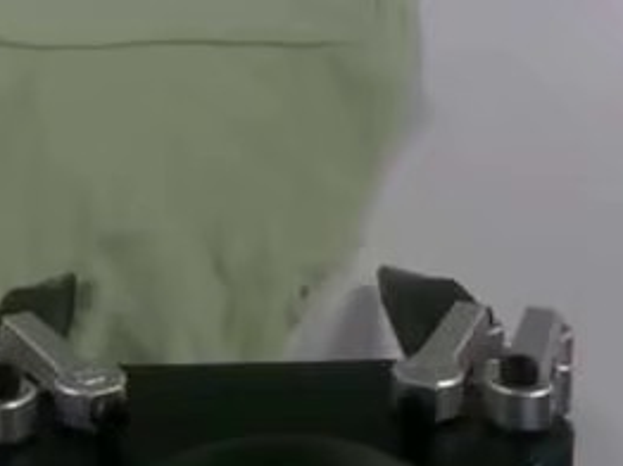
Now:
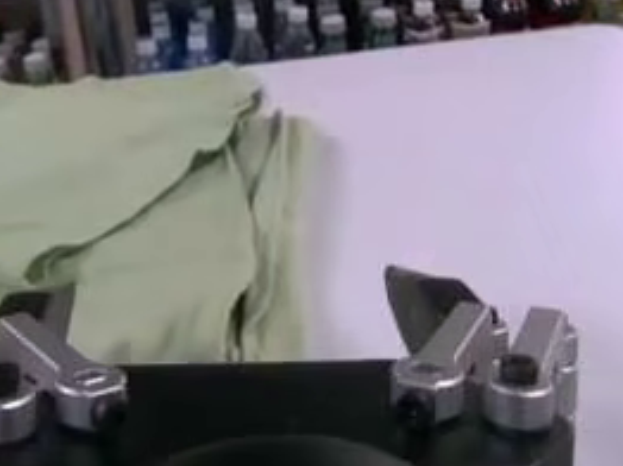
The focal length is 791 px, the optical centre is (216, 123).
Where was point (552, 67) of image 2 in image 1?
out of view
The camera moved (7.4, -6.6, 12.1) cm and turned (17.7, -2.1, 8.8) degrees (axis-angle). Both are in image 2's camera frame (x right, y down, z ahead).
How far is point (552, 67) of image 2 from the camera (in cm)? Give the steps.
In image 1: out of view, so can't triangulate
Depth by eye ≈ 46.4 cm
